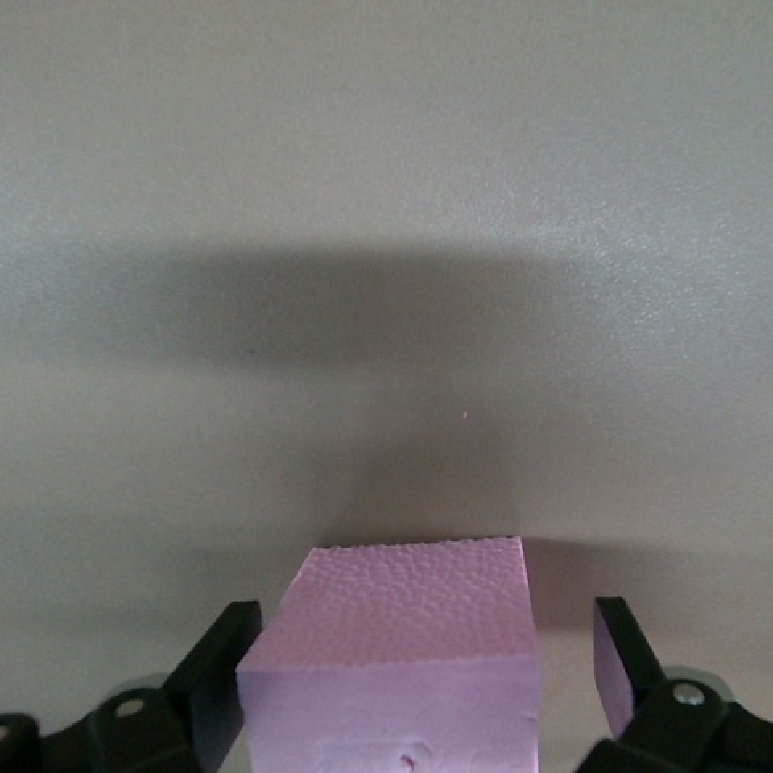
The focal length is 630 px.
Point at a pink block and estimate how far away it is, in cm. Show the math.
Location: (392, 664)
Edge pixels: (247, 655), (537, 655)
Apparent size = 537 - 247 = 290 px
Actual size ≈ 5.9 cm
Depth = focal length · actual size / apparent size = 630 · 5.9 / 290 = 12.8 cm
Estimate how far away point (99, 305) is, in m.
0.167
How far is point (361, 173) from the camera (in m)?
0.160
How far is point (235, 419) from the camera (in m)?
0.171
